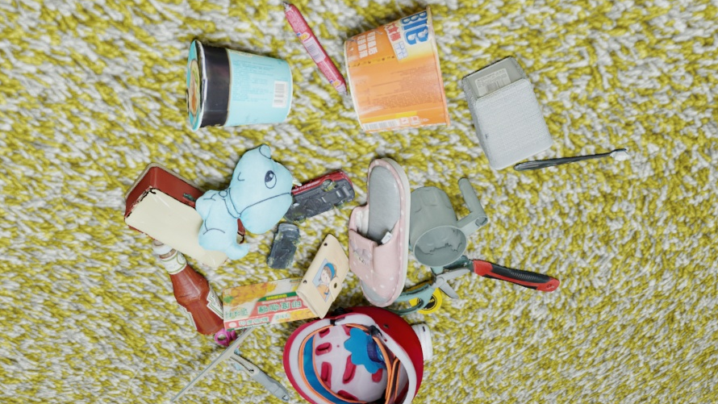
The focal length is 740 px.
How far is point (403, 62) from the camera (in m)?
0.880
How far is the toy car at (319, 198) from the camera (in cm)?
110.9
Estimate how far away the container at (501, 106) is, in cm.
102.2
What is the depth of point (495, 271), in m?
1.284
